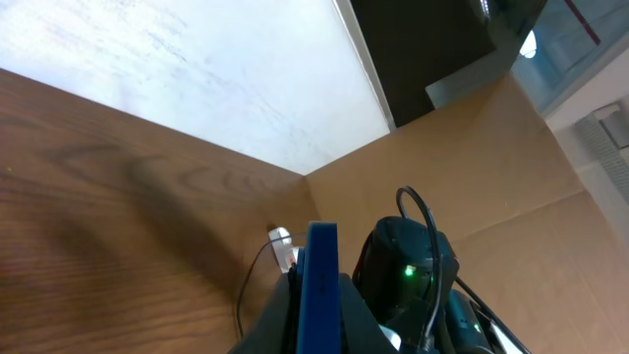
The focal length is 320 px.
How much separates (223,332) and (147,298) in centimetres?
14.2

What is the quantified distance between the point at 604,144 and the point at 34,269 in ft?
11.834

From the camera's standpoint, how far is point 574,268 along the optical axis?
85.0 centimetres

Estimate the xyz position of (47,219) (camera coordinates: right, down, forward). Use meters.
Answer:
(-0.278, 0.044, 0.326)

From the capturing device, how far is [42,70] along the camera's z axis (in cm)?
37.4

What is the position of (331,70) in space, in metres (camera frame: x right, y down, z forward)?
(0.028, -0.207, 0.618)

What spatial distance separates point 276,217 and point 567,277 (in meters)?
0.799

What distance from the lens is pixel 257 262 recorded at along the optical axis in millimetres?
656

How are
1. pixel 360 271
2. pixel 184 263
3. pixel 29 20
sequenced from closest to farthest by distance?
pixel 360 271, pixel 29 20, pixel 184 263

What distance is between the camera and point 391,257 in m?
0.241

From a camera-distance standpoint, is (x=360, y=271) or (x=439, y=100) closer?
(x=360, y=271)

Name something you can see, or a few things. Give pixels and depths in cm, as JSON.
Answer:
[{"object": "cardboard wall", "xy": [472, 167], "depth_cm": 97.2}]

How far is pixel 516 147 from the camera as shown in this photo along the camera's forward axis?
36.57 inches

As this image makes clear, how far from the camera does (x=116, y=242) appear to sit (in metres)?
0.386

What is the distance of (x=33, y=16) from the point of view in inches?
12.40

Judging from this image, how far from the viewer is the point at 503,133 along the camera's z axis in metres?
0.947

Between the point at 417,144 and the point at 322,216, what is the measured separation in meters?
0.413

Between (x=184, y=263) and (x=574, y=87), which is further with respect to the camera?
(x=574, y=87)
